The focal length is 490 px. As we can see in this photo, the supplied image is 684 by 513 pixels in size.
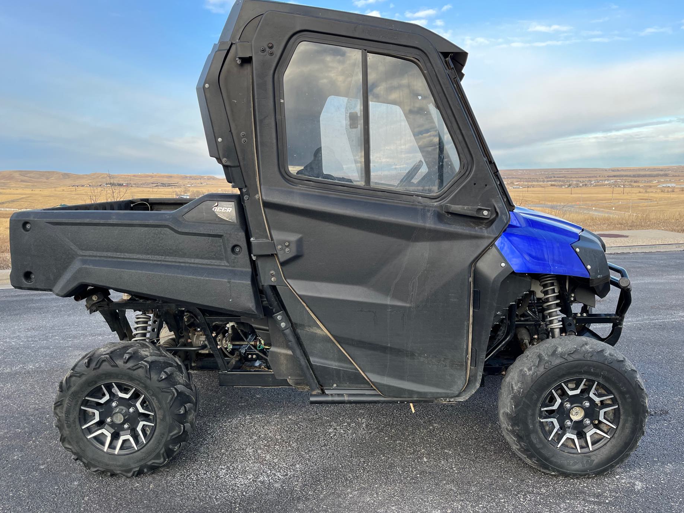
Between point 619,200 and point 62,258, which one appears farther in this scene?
point 619,200

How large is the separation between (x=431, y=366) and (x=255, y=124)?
1.86 meters

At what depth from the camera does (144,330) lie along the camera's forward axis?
362 centimetres

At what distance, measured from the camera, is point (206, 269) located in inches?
122

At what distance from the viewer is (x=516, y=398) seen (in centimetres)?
303

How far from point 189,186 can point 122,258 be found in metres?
65.4

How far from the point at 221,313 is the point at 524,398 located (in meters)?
2.09

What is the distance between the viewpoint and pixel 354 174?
294 centimetres

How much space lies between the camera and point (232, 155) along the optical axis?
9.67 feet

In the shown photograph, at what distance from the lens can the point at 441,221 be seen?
293cm

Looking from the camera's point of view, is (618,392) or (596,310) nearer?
(618,392)

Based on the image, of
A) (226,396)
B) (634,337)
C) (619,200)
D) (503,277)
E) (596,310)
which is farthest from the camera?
(619,200)

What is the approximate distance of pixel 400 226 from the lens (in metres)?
2.90

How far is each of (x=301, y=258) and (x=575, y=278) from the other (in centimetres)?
194

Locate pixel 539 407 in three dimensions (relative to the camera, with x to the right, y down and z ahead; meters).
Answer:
(1.23, 0.94, 3.03)

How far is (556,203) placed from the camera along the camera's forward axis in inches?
1634

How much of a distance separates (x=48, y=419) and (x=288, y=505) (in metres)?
2.29

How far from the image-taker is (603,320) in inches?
145

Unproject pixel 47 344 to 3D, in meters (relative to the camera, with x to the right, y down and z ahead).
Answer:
(-3.39, 1.01, 5.61)

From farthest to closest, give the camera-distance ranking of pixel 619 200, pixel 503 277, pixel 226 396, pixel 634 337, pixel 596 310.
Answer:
pixel 619 200 → pixel 596 310 → pixel 634 337 → pixel 226 396 → pixel 503 277

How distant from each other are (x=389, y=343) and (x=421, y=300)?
1.14 ft

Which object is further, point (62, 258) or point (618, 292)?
point (618, 292)

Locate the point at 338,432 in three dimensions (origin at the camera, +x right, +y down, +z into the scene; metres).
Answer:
(-0.03, 1.31, 3.63)
